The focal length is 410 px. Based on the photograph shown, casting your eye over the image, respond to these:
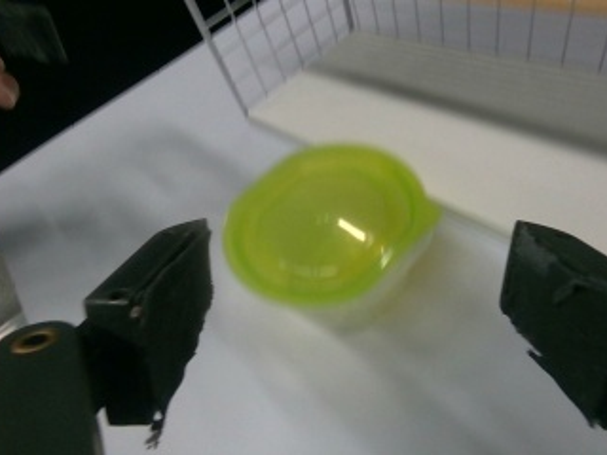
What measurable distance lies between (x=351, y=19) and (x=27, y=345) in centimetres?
43.9

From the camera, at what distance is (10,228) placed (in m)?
0.407

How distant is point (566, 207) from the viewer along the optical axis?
22.2 centimetres

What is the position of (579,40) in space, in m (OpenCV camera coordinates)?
(0.218, -0.147, 0.316)

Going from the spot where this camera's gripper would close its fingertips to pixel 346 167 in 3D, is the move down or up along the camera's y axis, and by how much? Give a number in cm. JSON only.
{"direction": "up", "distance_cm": 4.0}

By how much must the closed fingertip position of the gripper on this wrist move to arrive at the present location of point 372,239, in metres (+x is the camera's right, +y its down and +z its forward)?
(0.021, -0.001, 0.084)

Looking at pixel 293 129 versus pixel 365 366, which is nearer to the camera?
pixel 365 366

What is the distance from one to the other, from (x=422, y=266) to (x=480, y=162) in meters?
0.081

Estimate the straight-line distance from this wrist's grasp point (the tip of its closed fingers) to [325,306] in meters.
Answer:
0.068

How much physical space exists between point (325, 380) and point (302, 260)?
6.8 cm

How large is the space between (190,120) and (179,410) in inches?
11.85

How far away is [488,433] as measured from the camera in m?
0.180

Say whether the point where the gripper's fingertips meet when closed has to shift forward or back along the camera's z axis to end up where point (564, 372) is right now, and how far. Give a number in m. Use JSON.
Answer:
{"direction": "back", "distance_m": 0.036}

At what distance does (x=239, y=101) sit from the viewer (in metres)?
0.380

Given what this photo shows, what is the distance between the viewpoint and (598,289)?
6.6cm

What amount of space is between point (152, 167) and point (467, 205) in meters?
0.292

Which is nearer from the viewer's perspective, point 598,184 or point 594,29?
point 598,184

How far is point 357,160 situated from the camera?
0.228 metres

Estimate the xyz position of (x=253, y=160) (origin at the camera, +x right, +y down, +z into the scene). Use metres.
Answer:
(-0.043, -0.058, 0.359)

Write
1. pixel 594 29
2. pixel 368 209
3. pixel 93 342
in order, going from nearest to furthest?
1. pixel 93 342
2. pixel 368 209
3. pixel 594 29

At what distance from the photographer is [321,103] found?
1.175 feet

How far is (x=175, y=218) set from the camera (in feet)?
1.114

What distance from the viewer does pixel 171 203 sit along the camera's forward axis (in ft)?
1.163

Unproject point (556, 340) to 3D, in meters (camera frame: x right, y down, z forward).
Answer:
(0.049, 0.022, 0.078)

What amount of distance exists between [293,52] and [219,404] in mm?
381

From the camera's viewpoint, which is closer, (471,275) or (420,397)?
(420,397)

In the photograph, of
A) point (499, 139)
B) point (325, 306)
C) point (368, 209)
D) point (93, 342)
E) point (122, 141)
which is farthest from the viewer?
point (122, 141)
